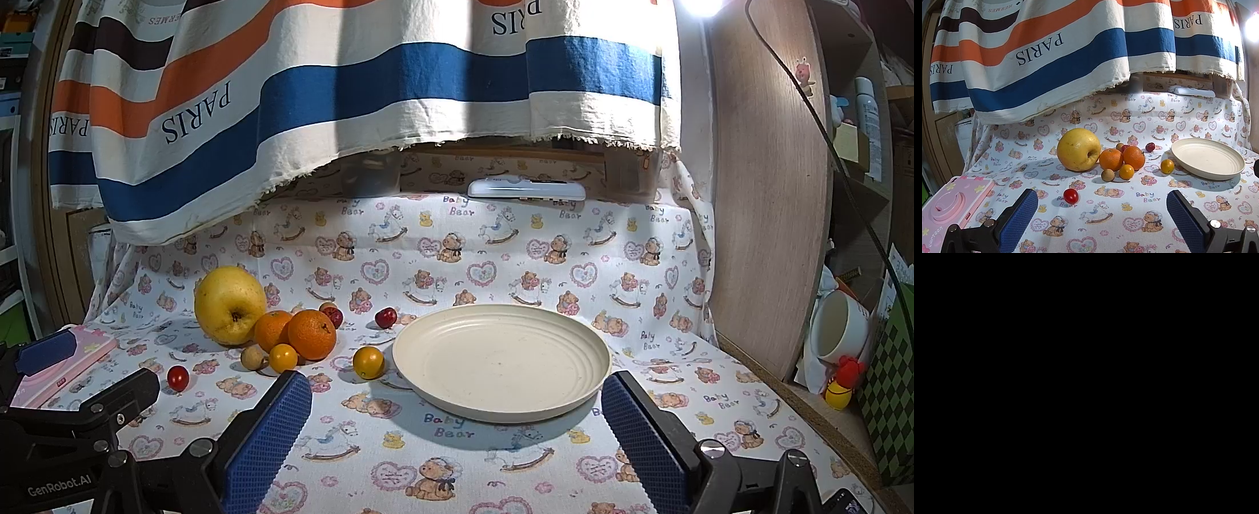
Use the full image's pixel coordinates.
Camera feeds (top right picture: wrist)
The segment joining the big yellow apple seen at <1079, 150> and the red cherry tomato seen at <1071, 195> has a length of 8.7 cm.
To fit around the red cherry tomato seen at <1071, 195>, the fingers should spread 2.5 cm.
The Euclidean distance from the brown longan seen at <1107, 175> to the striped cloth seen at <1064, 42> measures 30.0 cm.
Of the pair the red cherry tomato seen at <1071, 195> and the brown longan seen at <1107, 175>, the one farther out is the brown longan.
